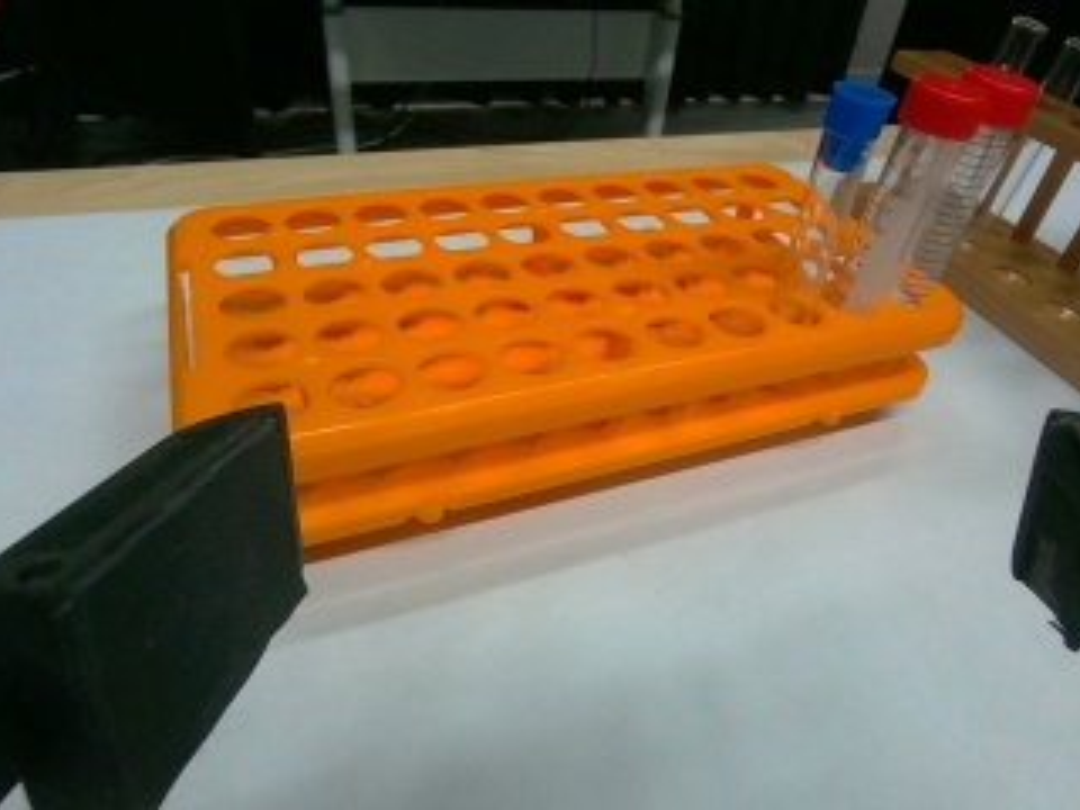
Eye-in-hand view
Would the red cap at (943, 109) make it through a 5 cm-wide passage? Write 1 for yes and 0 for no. 1
